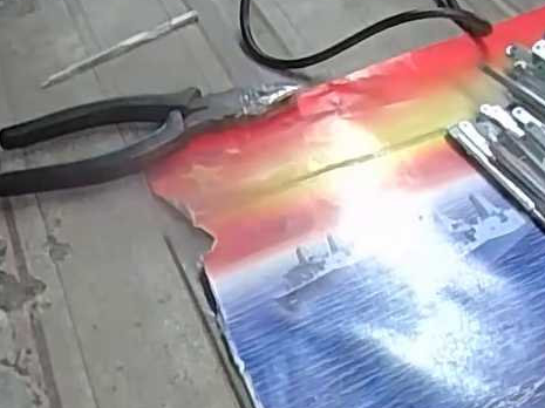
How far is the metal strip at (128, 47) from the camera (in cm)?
42.7
